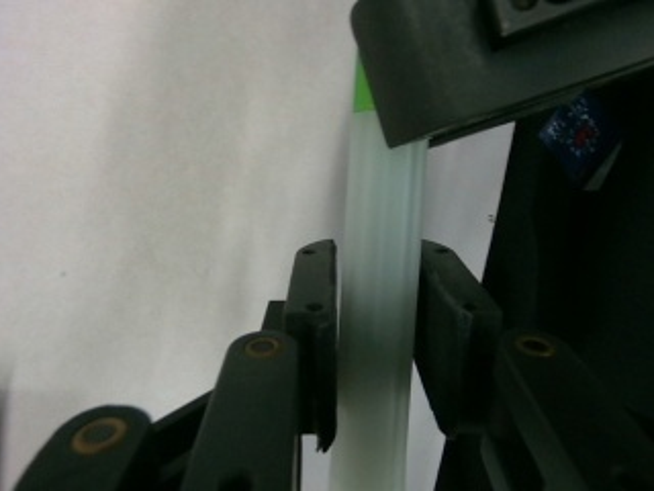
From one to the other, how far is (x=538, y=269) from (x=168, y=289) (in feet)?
0.475

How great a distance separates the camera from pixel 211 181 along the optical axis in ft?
0.467

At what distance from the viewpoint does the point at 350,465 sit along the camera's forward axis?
0.283 feet

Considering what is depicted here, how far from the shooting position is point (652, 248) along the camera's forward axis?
0.187 meters

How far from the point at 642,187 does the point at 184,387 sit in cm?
20.2

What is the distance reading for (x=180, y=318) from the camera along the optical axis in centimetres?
14.2

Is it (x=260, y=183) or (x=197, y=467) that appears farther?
(x=260, y=183)

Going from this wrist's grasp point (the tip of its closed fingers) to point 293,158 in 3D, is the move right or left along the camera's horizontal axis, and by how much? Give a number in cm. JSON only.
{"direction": "left", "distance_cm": 2.3}

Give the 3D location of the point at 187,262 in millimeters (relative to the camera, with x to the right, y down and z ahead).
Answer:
(-44, 6, 141)

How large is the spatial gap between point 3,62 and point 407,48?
0.401 ft

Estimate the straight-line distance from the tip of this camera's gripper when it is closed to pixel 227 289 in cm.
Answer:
5.5

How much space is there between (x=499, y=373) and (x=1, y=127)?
0.464 feet

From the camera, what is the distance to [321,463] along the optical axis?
15.7 centimetres

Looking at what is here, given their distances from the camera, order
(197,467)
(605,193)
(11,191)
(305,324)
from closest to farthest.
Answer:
1. (197,467)
2. (305,324)
3. (11,191)
4. (605,193)

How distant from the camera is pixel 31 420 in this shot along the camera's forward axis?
5.16 inches

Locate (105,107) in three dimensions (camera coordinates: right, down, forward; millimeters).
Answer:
(-66, -41, 132)

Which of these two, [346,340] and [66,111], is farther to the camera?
[66,111]

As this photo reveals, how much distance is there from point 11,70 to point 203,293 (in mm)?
83

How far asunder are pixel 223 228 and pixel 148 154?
0.032 m

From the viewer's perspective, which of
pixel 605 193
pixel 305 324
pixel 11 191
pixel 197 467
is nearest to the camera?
pixel 197 467

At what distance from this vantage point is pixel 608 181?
0.192 meters

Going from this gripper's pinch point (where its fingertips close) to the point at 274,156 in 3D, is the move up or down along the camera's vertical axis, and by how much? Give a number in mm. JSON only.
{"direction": "up", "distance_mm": 37}

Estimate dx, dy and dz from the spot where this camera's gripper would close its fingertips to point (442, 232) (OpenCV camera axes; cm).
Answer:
(3.2, -1.3, 5.4)

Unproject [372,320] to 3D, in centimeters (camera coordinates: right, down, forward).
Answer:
(0.9, 1.4, 8.4)

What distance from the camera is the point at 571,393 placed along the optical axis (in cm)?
5.7

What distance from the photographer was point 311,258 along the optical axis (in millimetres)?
99

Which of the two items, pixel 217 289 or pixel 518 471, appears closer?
pixel 518 471
